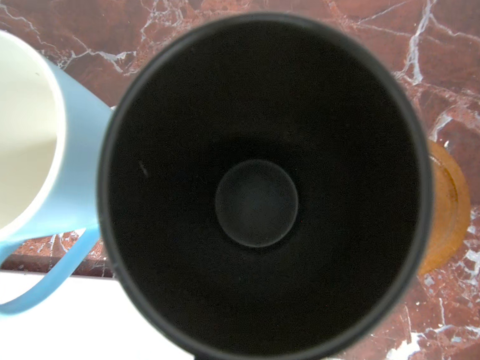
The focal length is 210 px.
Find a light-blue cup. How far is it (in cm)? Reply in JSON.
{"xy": [27, 121], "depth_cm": 13.0}
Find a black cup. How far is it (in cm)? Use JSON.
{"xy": [264, 186], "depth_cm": 15.2}
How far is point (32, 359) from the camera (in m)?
0.183
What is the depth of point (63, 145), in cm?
8.1
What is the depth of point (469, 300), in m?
0.176
